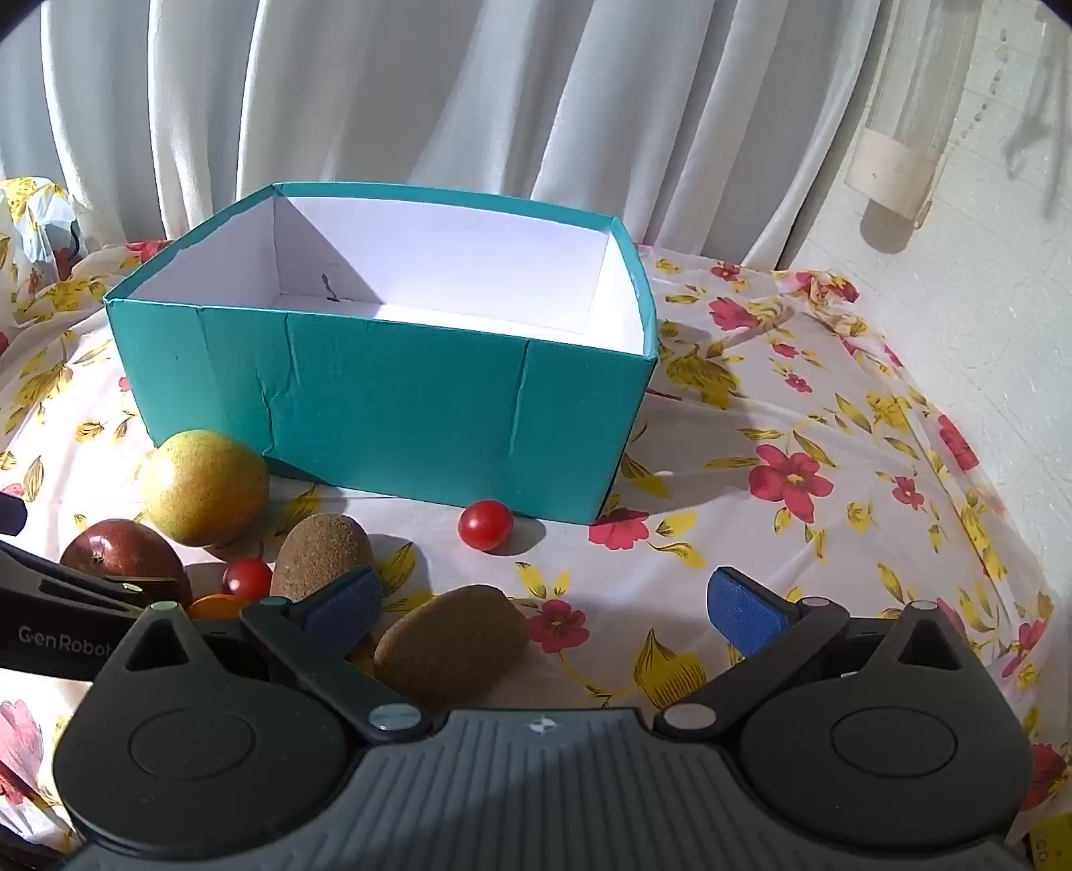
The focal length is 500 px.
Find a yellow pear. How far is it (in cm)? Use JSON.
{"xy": [202, 482], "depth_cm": 18.7}
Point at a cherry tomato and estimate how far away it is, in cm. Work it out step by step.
Pixel: (486, 524)
Endpoints: (462, 513), (508, 536)
Apparent size = √((508 - 462)² + (536 - 513)²) = 51 px
Physical size ≈ 2.5 cm
Distance = focal length · physical size / apparent size = 500 · 2.5 / 51 = 24.5 cm
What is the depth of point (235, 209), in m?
0.284
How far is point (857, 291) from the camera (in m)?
0.534
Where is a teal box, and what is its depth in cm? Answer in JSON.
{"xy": [415, 343], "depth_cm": 19.3}
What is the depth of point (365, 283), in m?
0.389
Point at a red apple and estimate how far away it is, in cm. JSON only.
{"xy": [151, 557], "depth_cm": 15.7}
